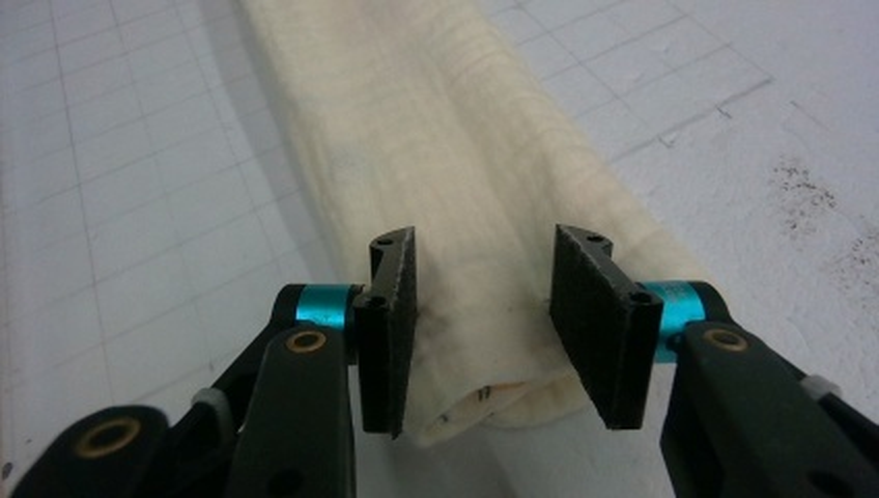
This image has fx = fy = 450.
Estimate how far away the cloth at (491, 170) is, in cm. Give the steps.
True size ≈ 8.1 cm
Edges: (328, 238), (579, 134)
Apparent size = √((579 - 328)² + (238 - 134)²) = 272 px
Distance = focal length × true size / apparent size = 450 × 8.1 / 272 = 13.4 cm
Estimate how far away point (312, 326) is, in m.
0.070
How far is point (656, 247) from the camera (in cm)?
10.2
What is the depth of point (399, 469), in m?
0.099
